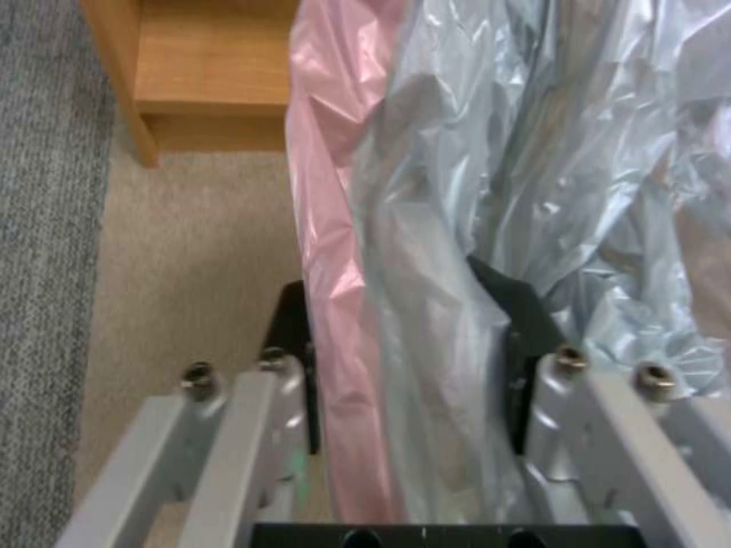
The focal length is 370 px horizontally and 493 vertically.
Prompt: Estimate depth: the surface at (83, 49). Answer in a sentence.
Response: The surface at (83, 49) lies at roughly 41 centimeters from the camera.

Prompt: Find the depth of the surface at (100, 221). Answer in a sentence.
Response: The camera is separated from the surface at (100, 221) by 35 centimeters.

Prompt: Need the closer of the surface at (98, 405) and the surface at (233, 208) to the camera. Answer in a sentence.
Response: Weighing the surface at (98, 405) against the surface at (233, 208) for camera distance, the nearer is the surface at (98, 405).

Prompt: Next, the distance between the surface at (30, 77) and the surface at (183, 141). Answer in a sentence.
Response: The surface at (30, 77) and the surface at (183, 141) are 17 centimeters apart.

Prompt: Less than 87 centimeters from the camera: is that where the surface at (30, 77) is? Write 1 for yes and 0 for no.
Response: 1

